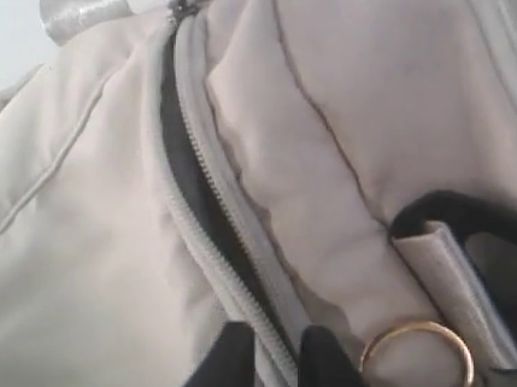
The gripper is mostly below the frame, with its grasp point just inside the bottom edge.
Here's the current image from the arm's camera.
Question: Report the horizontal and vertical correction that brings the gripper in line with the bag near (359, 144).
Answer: 22 millimeters right, 36 millimeters up.

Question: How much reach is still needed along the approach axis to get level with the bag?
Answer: 44 millimeters.

